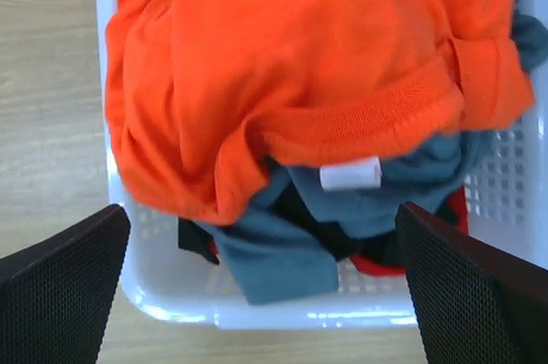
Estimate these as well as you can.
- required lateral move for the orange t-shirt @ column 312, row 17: right
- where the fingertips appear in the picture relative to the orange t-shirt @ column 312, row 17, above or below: below
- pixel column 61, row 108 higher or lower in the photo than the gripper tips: higher
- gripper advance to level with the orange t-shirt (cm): 10
